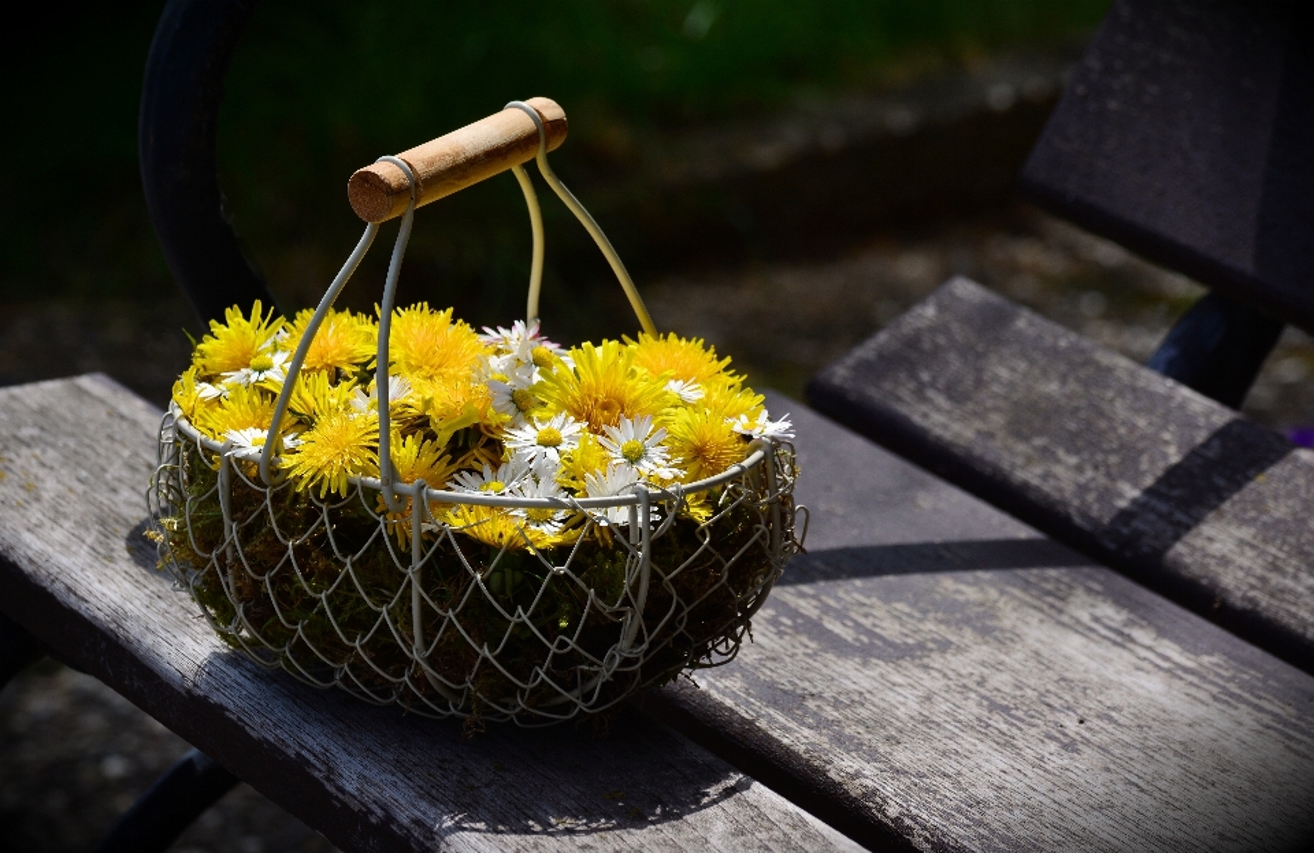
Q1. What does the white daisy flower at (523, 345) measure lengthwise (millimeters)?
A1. 28mm

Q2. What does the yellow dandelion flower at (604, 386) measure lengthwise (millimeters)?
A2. 36mm

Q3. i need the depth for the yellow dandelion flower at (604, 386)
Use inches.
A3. 22.0in

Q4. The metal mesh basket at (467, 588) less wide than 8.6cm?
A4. No

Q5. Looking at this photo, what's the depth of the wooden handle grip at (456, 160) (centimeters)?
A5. 53.7cm

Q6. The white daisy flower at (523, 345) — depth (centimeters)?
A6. 58.2cm

